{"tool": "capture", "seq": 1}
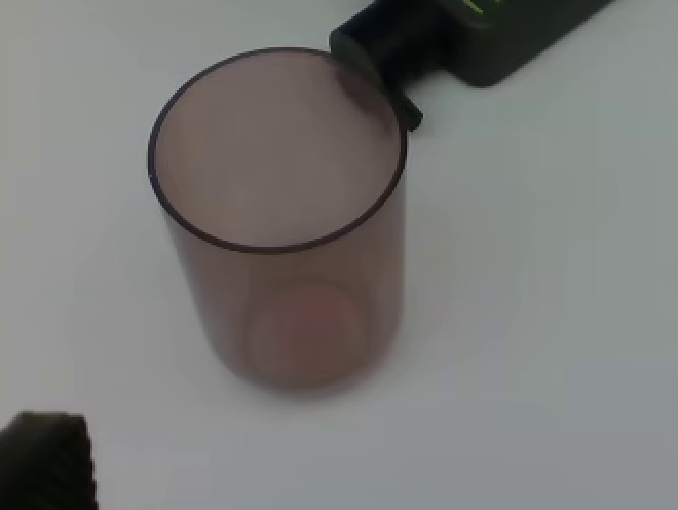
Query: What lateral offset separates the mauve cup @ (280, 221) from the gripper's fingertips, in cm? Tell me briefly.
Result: Approximately 5 centimetres left.
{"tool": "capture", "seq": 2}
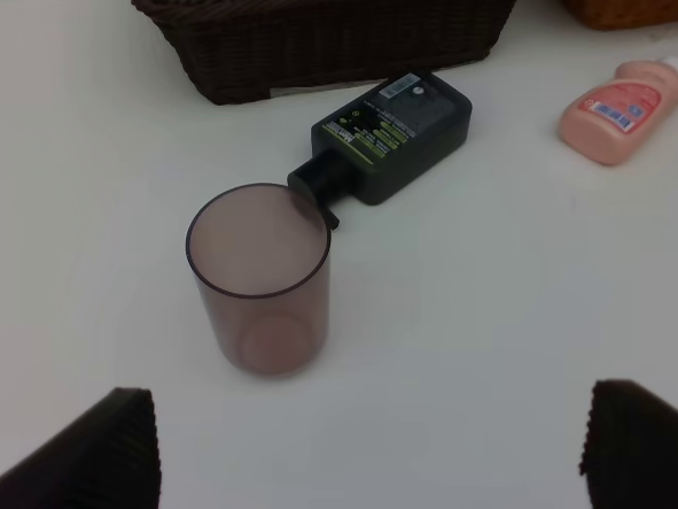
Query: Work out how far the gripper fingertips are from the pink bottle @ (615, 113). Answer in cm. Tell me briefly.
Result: My estimate: 41 centimetres.
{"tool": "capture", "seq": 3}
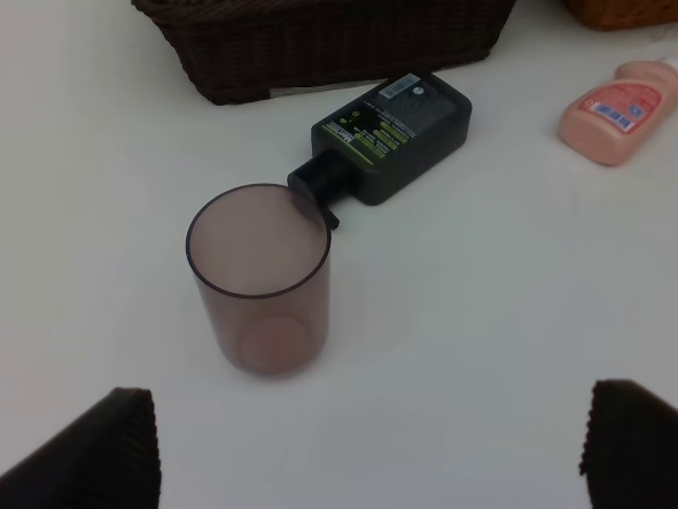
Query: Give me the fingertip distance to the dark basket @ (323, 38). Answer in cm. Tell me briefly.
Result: roughly 41 centimetres
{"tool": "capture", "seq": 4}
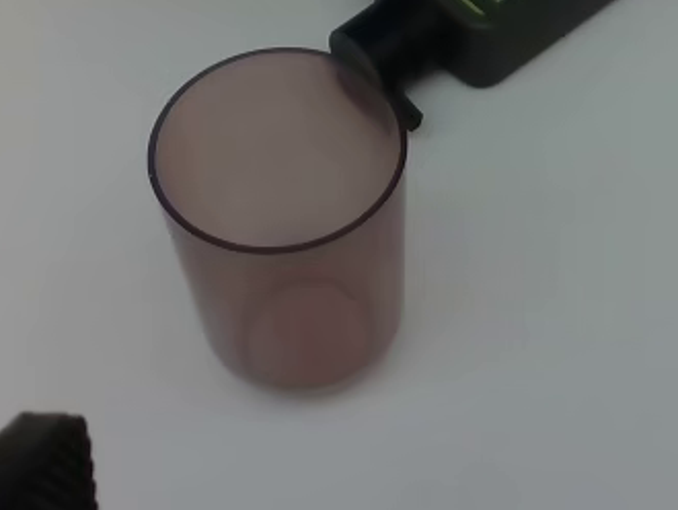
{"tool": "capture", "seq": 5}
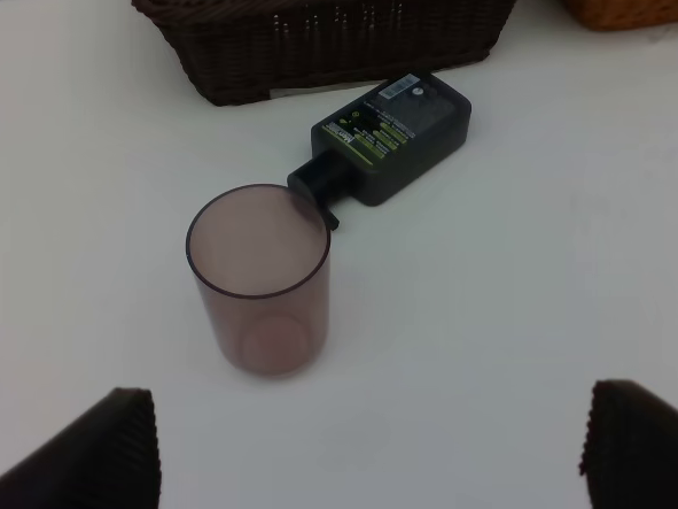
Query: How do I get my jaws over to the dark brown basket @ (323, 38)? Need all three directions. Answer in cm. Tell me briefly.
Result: You'd move 2 centimetres left, 1 centimetre up and 41 centimetres forward.
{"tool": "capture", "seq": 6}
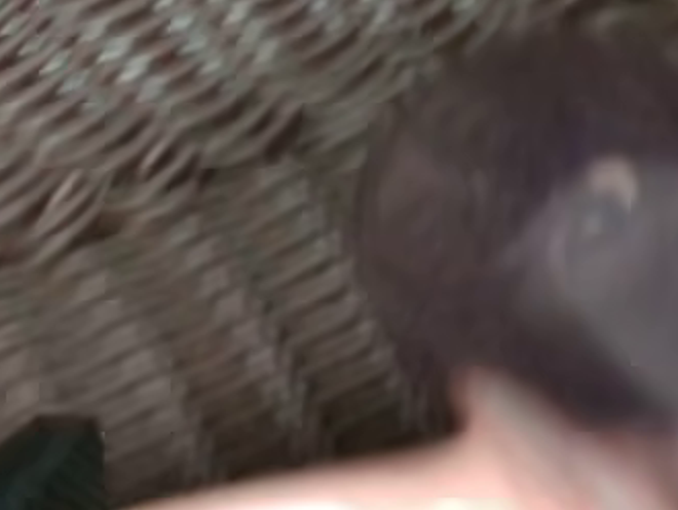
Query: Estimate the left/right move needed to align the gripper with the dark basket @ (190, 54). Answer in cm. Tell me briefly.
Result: Close to 5 centimetres left.
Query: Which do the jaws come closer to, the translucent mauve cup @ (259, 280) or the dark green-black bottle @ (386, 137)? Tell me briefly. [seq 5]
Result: The translucent mauve cup is the nearer one.
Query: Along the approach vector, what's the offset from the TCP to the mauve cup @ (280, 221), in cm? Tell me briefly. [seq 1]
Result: Looks like 25 centimetres.
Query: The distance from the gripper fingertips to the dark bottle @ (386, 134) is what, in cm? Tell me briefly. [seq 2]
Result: It's 35 centimetres.
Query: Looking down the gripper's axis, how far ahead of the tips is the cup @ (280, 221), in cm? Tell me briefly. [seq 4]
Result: Something like 25 centimetres.
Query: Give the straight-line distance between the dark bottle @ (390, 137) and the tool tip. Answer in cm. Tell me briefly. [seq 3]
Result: That's about 35 centimetres.
